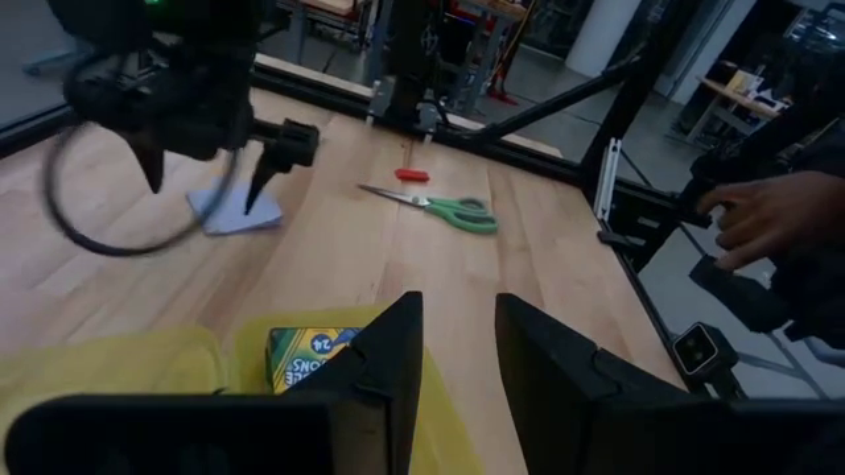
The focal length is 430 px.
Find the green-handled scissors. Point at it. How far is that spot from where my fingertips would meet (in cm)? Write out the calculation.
Where the fingertips would meet: pixel (464, 316), depth ≈ 11.0 cm
Green-handled scissors: pixel (465, 213), depth ≈ 57.2 cm
Ahead = object depth - fingertip depth = 57.2 - 11.0 = 46.2 cm
Right of the fingertips ≈ 4.4 cm
Down from the fingertips ≈ -5.8 cm
Total distance = √(ahead² + right² + down²) = √(46.2² + 4.4² + (-5.8)²) = 46.8 cm
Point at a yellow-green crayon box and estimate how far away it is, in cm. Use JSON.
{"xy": [300, 347], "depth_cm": 29.7}
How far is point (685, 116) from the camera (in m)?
4.840
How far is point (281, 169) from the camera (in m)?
0.367
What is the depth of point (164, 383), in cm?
28.0
